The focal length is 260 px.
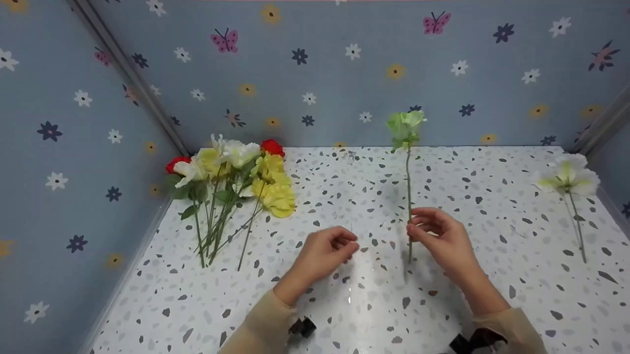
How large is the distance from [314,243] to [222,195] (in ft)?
1.17

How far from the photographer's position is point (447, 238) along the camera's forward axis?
446mm

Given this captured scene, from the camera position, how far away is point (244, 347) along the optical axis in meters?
0.41

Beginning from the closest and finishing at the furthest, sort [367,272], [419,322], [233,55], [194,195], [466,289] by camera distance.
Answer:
[466,289] → [419,322] → [367,272] → [233,55] → [194,195]

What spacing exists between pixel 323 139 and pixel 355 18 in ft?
1.14

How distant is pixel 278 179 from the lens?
0.69 m

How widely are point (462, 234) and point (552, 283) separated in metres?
0.26

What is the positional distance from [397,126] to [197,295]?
0.55 meters

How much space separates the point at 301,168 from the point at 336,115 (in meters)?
0.18

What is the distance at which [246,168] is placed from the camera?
0.71m

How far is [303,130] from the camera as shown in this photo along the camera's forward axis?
2.558 feet

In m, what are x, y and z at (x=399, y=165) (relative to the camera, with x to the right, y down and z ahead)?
(0.220, -0.043, 0.744)

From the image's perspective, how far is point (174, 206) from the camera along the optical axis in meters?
0.73

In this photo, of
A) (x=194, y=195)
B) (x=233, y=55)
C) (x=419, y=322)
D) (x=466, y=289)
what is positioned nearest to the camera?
(x=466, y=289)

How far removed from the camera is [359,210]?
2.169 feet

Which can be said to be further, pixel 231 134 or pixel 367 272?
pixel 231 134

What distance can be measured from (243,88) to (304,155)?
0.838ft

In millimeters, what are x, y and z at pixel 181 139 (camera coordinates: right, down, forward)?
(-451, -133, 833)

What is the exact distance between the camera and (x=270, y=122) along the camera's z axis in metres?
0.77

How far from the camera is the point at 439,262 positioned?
1.447 feet

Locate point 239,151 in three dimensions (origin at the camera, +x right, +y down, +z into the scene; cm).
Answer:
(-22.2, -7.7, 69.6)

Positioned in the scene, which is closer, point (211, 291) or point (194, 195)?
point (211, 291)

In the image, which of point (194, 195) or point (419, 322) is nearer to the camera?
point (419, 322)
